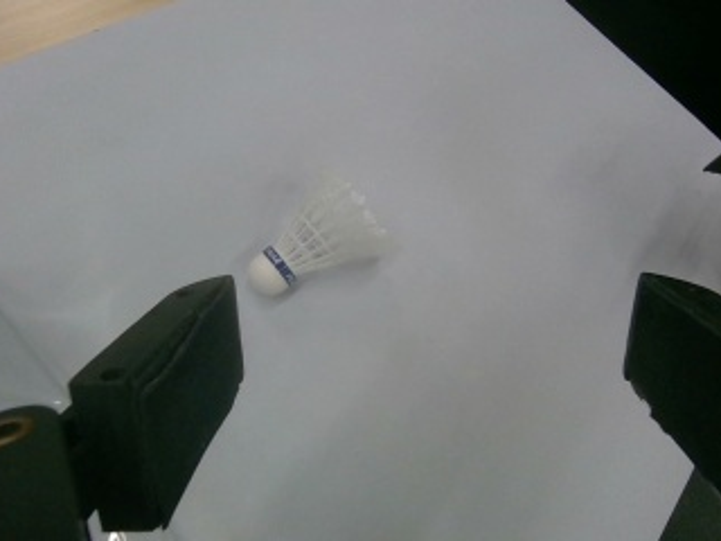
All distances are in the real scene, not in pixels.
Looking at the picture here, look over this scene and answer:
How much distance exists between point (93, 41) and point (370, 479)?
33.2cm

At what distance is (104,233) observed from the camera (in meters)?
0.290

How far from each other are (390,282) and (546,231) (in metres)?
0.138

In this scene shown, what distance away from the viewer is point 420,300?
323mm

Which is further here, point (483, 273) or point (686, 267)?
point (686, 267)

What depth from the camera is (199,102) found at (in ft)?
1.104

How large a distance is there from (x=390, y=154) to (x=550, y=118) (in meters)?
0.161

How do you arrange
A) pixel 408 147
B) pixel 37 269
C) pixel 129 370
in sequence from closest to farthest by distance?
1. pixel 129 370
2. pixel 37 269
3. pixel 408 147

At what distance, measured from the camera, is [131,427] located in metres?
0.063

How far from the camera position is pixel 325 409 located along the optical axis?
283mm

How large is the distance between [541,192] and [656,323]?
320 mm

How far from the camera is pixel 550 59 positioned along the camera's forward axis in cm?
44.4

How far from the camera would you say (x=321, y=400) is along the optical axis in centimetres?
28.4

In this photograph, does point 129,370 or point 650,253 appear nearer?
point 129,370

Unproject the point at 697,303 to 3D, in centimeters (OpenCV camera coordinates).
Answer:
(5.7, 0.6, 7.9)

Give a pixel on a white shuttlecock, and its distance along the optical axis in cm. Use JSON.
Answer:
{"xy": [318, 237], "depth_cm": 28.0}

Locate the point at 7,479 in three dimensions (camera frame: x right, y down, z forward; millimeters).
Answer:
(-38, 23, 55)

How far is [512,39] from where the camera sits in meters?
0.442
